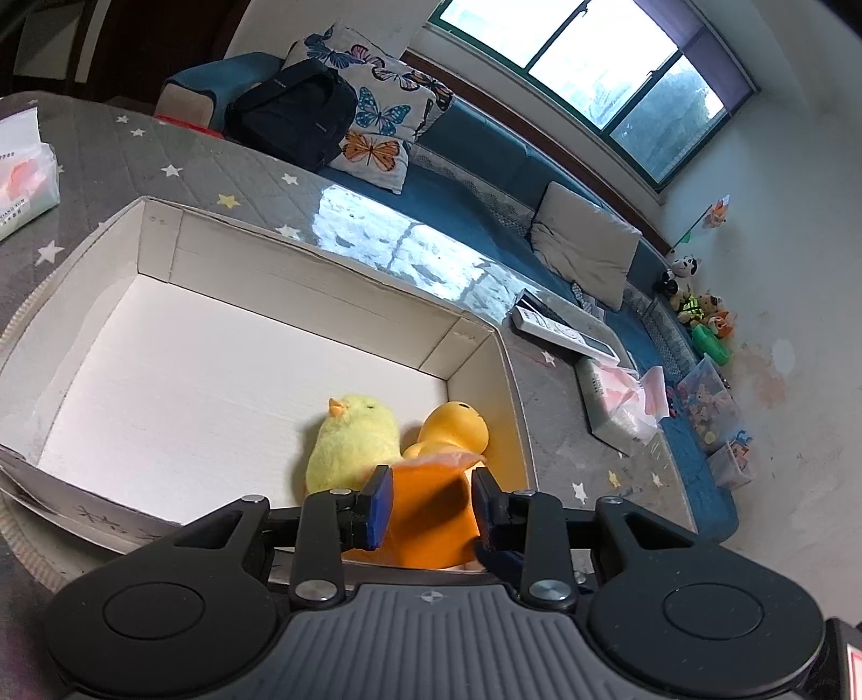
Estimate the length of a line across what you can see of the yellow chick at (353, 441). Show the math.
Physical span ≈ 4.5 cm
Endpoints: (315, 445), (399, 438)
Apparent span = √((399 − 315)² + (445 − 438)²) = 84 px
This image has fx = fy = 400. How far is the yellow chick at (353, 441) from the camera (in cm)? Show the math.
Depth = focal length × physical span / apparent span = 400 × 4.5 / 84 = 21.4 cm
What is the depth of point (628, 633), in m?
0.05
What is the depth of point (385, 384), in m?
0.31
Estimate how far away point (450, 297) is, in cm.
44.4
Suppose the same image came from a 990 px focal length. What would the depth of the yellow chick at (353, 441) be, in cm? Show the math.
Depth = focal length × physical span / apparent span = 990 × 4.5 / 84 = 53.0 cm
